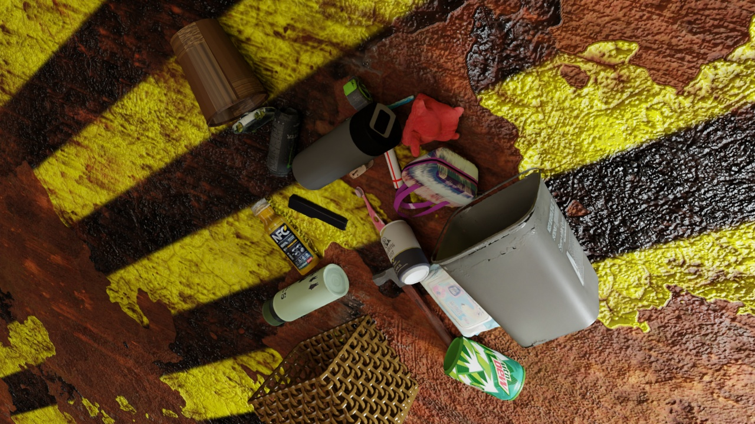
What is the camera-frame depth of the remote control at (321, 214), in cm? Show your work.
Opposite edges: (288, 199), (346, 225)
Real size across the line of sight ≈ 13.4 cm
Size in the image = √((346 - 288)² + (225 - 199)²) = 64 px
Focal length ≈ 540 px
Depth = focal length × real size / size in the image = 540 × 13.4 / 64 = 113.1 cm
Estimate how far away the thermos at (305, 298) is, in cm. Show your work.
Opposite edges: (263, 317), (346, 275)
Real size across the line of sight ≈ 21.2 cm
Size in the image = √((346 - 263)² + (317 - 275)²) = 93 px
Depth = focal length × real size / size in the image = 540 × 21.2 / 93 = 123.1 cm
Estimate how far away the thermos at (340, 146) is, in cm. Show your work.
Opposite edges: (293, 176), (396, 118)
Real size across the line of sight ≈ 21.2 cm
Size in the image = √((396 - 293)² + (176 - 118)²) = 118 px
Depth = focal length × real size / size in the image = 540 × 21.2 / 118 = 97.0 cm
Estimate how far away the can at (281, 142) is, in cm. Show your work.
Opposite edges: (288, 107), (277, 177)
Real size across the line of sight ≈ 14.0 cm
Size in the image = √((288 - 277)² + (177 - 107)²) = 71 px
Depth = focal length × real size / size in the image = 540 × 14.0 / 71 = 106.5 cm
